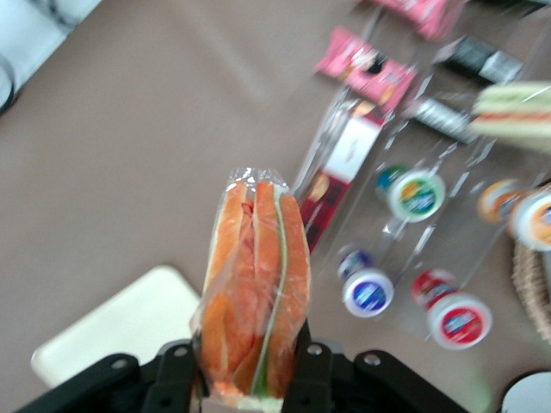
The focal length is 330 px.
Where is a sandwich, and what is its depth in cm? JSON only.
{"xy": [256, 284], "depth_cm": 13.9}
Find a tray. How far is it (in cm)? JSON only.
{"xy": [120, 331], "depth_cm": 63.5}
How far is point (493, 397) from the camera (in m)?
0.624
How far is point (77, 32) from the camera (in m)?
0.510
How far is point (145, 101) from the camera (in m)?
0.529
